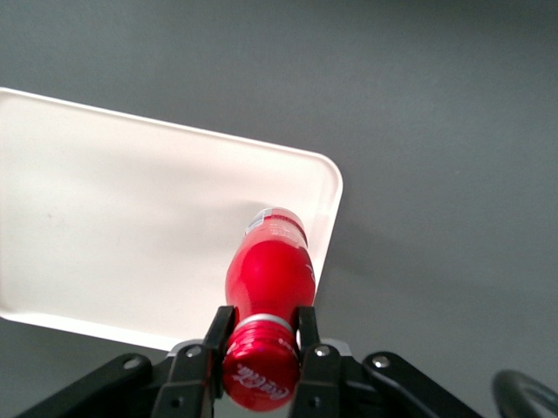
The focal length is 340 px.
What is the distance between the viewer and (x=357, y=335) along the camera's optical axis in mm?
400

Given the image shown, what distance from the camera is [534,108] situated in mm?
331

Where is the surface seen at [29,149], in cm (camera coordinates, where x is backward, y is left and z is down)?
(-34.6, 26.4, -6.3)

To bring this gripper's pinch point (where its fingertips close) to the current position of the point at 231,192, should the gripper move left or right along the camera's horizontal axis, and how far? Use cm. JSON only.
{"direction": "left", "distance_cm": 4.5}

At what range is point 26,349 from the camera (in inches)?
16.13

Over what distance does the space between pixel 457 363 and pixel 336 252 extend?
21.4cm

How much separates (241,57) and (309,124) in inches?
3.58

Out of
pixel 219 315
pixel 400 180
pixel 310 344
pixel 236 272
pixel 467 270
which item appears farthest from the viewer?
pixel 467 270

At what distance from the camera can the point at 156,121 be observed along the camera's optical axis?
0.335m

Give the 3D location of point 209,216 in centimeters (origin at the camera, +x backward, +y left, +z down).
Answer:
(-36.2, 7.9, 0.8)

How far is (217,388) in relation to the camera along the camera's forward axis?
121mm

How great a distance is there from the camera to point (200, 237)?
368 mm

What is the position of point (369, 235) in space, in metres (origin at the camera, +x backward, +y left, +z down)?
(-0.368, -0.094, 0.029)

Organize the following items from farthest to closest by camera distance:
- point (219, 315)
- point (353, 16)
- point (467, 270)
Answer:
point (467, 270) > point (353, 16) > point (219, 315)

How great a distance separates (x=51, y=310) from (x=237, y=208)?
26.0 cm

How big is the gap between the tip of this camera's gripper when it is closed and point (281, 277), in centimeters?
2.6

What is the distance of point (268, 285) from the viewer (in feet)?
0.530

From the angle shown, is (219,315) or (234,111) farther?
(234,111)

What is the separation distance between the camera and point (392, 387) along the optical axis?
3.55 inches

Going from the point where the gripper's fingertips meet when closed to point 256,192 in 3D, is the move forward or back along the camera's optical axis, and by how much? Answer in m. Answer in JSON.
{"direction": "forward", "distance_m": 0.200}

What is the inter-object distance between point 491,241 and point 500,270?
0.038 meters

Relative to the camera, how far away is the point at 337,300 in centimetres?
38.9

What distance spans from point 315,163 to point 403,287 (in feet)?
0.580

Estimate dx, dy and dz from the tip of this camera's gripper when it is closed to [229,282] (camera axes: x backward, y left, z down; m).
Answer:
(-0.027, 0.019, -0.014)

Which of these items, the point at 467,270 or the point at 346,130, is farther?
the point at 467,270

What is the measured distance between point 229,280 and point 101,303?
0.287 meters

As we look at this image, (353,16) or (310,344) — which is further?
(353,16)
